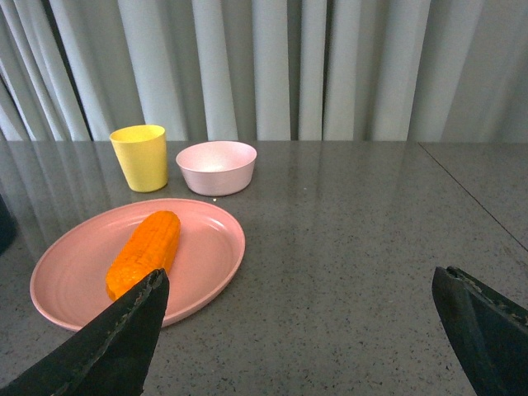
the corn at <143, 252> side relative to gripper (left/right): left
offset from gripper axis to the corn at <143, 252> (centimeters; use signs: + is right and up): -12, -12
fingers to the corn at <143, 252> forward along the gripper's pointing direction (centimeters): 16
